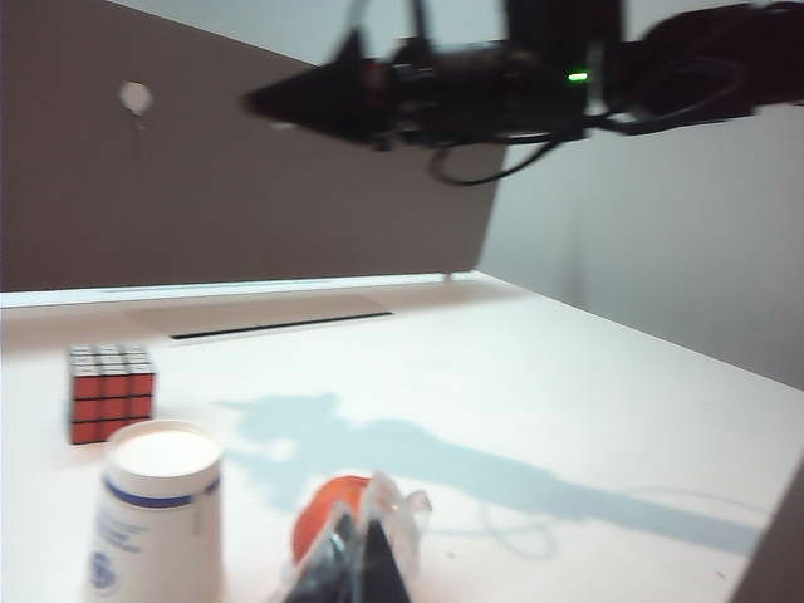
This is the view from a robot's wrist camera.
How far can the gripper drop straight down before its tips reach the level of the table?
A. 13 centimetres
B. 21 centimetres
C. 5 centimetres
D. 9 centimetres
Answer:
B
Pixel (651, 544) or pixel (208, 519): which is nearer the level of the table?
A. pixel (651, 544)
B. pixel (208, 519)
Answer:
A
